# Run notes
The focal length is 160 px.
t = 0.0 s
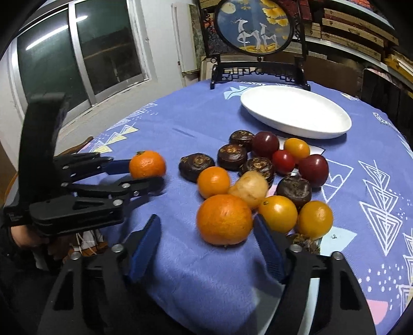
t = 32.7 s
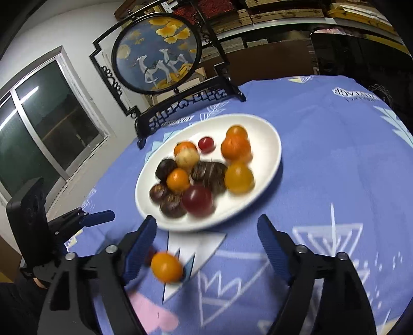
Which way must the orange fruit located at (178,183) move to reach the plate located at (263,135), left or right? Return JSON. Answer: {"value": "right"}
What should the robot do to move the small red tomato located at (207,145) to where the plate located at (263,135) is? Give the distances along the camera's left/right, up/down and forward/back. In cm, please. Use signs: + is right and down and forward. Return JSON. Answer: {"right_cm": 9.3, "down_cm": -1.2, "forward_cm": -4.5}
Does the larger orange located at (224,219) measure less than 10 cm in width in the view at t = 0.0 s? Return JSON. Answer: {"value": true}
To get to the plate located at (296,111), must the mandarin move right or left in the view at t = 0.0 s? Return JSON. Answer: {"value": "right"}
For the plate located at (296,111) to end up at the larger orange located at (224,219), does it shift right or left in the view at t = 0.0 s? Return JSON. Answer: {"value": "left"}
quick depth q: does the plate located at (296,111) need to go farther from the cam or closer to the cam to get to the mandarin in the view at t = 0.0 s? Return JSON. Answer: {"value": "closer"}
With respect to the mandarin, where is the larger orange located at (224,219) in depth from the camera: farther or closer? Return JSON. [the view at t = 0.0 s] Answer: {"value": "closer"}
